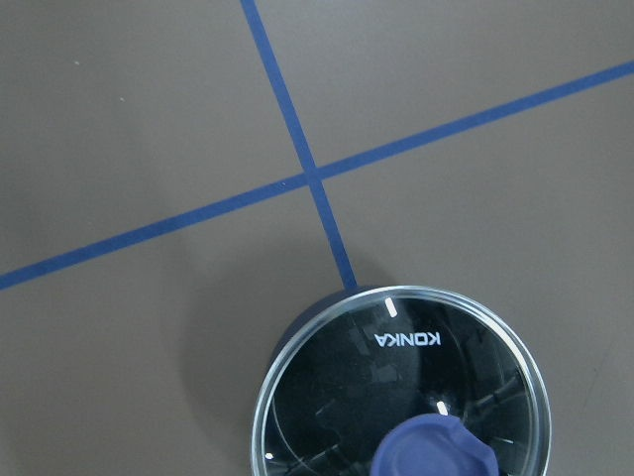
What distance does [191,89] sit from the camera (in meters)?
0.34

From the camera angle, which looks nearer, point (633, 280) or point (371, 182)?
point (371, 182)

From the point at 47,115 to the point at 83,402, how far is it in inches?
8.10

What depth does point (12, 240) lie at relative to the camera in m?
0.32

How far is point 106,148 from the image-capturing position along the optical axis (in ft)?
1.08

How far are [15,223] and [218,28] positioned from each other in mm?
202

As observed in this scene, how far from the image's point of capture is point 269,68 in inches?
13.52

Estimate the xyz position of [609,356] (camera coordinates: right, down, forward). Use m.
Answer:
(0.238, 0.095, 0.372)

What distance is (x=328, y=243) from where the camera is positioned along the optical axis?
1.141ft

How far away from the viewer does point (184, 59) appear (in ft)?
1.10

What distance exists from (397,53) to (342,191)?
11.6 cm

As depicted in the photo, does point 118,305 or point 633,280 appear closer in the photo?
point 118,305

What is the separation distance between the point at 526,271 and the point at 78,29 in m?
0.38

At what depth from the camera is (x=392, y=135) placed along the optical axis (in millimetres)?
353

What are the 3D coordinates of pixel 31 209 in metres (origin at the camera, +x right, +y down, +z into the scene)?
(-0.202, -0.021, 0.324)

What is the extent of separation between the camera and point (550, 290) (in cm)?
36.7

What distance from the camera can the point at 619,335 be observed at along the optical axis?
37.3 centimetres

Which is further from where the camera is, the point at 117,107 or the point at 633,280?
the point at 633,280

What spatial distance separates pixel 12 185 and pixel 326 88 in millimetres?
236

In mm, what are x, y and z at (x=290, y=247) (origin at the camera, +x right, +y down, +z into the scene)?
(-20, 6, 345)

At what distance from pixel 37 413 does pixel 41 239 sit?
123 millimetres
